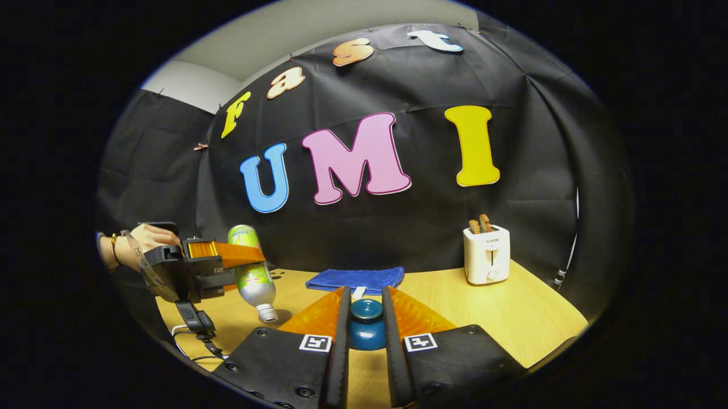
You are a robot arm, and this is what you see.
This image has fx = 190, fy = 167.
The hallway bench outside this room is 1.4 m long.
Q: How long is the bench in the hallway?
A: 1.4 m
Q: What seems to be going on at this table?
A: Someone is using a hand-held gripper to hold a bottle upside down while another gripper holds a teal object.
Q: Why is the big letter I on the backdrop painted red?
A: The big letter I is actually yellow, not red.
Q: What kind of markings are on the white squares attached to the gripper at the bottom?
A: Black-and-white square tag patterns
Q: The spot near column 367, row 326 — depth? Answer in m. Round it. Just the number.
A: 0.09
Q: Figure out whether the spot at pixel column 276, row 260 or the spot at pixel column 394, row 215 is nearer the camera.
A: spot at pixel column 394, row 215
